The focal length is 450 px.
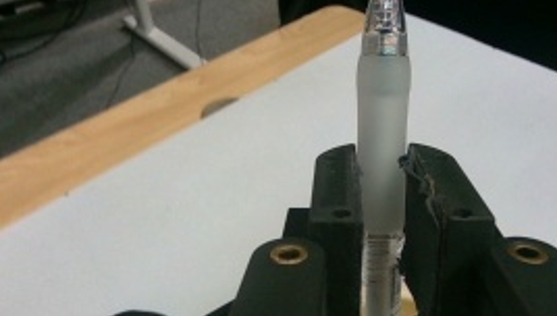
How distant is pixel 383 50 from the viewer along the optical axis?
0.096 metres

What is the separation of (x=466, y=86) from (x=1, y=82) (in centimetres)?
159.9

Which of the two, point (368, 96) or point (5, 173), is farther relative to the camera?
point (5, 173)

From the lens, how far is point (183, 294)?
0.267m

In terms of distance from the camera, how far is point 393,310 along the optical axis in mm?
92

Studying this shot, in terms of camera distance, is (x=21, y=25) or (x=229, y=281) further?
(x=21, y=25)

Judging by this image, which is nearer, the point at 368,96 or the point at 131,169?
the point at 368,96

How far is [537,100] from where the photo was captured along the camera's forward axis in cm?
38.6

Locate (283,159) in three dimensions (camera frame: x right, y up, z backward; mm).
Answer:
(5, -1, -347)

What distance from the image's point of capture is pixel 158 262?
0.285 metres

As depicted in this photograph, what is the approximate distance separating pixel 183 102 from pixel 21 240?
7.33 inches

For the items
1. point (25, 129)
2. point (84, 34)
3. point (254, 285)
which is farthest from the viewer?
point (84, 34)

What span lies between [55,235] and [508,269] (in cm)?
30.1

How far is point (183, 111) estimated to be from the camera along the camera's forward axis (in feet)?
1.417

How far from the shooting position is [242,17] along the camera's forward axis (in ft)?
6.182

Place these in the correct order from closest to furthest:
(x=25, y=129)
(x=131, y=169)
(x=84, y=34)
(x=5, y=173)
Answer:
(x=131, y=169), (x=5, y=173), (x=25, y=129), (x=84, y=34)

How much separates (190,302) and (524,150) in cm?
27.4

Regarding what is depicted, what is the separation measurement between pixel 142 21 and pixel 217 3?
15.87 inches

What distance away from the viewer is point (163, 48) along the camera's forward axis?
1640mm

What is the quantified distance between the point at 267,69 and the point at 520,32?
566mm

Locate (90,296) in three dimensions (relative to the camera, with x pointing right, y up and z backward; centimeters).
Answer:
(-10.6, -7.9, -27.1)

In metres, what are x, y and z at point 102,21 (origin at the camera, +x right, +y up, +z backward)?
(-0.678, 0.533, -1.874)

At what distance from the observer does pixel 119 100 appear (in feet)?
4.867
